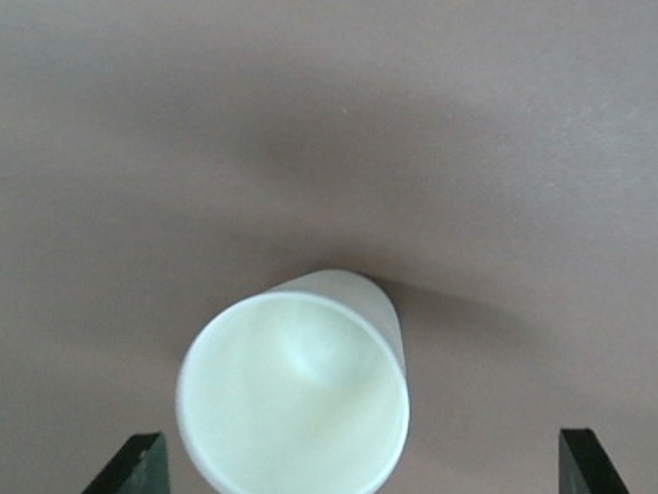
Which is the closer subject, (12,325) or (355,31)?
(355,31)

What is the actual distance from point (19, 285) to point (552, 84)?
25.5cm

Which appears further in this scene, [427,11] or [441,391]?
[441,391]

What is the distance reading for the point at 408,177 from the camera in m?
0.28

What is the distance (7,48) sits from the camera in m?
0.30

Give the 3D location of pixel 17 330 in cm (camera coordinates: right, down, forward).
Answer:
(-14.2, 3.8, 32.8)

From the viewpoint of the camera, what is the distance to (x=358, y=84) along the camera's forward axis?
27.7cm

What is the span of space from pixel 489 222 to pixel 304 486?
12.6 centimetres

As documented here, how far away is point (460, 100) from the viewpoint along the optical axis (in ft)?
0.89

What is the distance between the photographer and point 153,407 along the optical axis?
1.055 feet

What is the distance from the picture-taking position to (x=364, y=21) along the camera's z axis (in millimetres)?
272

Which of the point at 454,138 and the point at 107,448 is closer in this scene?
the point at 454,138

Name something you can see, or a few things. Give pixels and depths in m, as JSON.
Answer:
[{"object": "cup", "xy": [295, 393], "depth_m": 0.282}]

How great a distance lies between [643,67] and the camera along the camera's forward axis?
25.3cm

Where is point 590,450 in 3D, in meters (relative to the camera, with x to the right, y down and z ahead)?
(0.053, 0.041, 0.132)

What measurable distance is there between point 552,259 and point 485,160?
51 mm

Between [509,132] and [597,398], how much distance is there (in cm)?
12.1

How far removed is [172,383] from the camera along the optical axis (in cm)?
31.8
